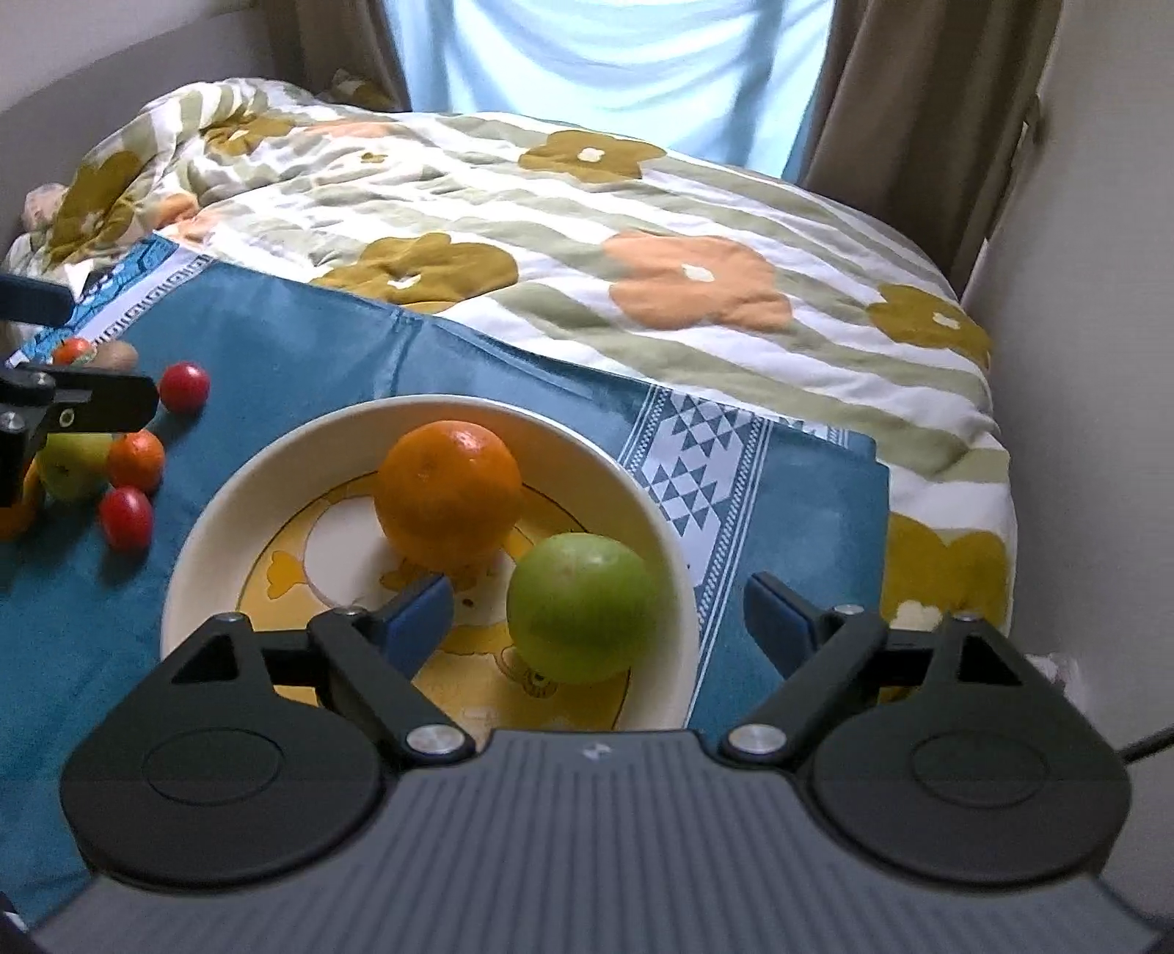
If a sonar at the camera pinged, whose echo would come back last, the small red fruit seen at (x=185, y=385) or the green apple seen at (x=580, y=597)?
the small red fruit
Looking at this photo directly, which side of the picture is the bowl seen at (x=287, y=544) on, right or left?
left
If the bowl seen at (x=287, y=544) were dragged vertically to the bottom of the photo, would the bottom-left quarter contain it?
yes
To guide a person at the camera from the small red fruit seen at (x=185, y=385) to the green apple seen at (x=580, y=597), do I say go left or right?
right
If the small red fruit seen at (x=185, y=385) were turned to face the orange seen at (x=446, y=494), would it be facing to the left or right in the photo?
right
